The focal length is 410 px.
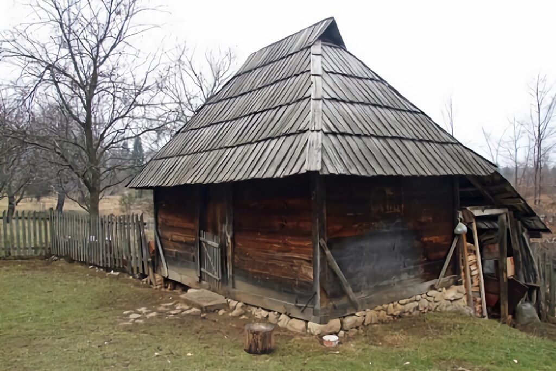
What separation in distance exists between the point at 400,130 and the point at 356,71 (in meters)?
1.59

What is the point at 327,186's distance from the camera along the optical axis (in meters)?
5.86

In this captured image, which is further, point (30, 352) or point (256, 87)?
point (256, 87)

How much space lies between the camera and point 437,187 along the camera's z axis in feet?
24.6

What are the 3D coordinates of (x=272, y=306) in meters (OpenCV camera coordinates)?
(-0.08, 1.91, 6.44)

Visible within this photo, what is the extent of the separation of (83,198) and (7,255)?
6.11 metres

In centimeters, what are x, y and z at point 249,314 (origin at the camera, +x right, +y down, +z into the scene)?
(-47, 215, 679)

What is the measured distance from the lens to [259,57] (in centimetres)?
962

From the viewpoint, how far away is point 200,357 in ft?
16.4

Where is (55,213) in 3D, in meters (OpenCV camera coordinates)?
(-6.94, 0.86, 12.73)

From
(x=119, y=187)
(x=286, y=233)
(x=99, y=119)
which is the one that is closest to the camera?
(x=286, y=233)

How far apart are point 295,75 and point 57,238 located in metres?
9.53

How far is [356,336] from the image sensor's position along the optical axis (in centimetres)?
578

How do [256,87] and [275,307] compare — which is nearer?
[275,307]

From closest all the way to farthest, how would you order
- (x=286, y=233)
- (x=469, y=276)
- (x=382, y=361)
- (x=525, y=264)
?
(x=382, y=361)
(x=286, y=233)
(x=469, y=276)
(x=525, y=264)

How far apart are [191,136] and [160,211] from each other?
84.1 inches

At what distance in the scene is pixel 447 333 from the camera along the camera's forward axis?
6.01m

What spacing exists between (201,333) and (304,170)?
2952 millimetres

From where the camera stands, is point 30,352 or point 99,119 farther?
point 99,119

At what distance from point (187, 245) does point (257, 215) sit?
2594mm

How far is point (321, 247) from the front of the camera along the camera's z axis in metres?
5.68

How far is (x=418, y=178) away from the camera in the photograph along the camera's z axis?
23.3 ft

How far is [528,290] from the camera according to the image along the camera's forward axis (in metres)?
8.39
